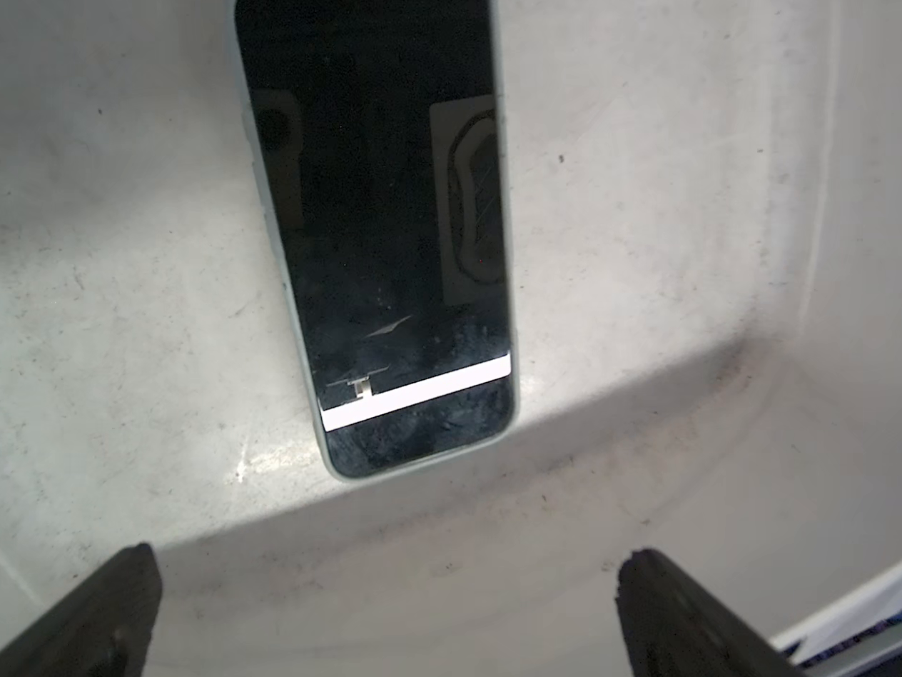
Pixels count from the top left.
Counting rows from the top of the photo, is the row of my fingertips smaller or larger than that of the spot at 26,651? Smaller
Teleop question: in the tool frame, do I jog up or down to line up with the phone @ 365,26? Up
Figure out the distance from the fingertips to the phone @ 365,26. Approximately 13.2 centimeters
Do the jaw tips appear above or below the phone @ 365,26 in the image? Below
